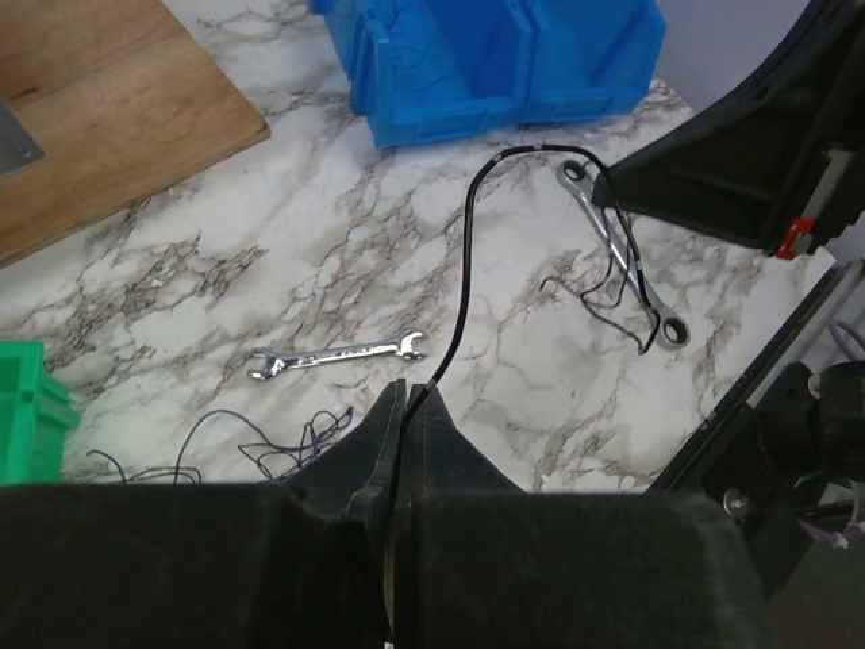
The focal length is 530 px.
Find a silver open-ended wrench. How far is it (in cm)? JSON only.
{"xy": [673, 334], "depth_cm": 53.8}
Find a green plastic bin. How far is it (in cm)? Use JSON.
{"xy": [37, 413], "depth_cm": 30.6}
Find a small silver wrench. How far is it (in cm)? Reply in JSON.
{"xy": [400, 348], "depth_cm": 45.4}
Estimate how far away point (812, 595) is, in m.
0.476
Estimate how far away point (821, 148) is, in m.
0.211
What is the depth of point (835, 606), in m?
0.477
